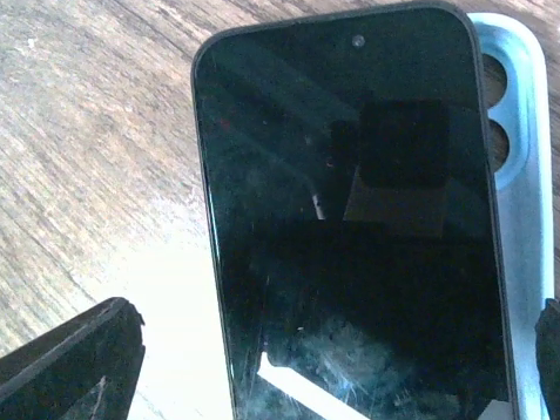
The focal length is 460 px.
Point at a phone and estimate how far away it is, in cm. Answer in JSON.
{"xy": [345, 130], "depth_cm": 11.2}
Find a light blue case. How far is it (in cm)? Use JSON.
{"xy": [525, 175], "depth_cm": 11.9}
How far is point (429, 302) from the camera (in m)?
0.109
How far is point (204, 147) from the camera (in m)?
0.115
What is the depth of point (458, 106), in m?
0.107
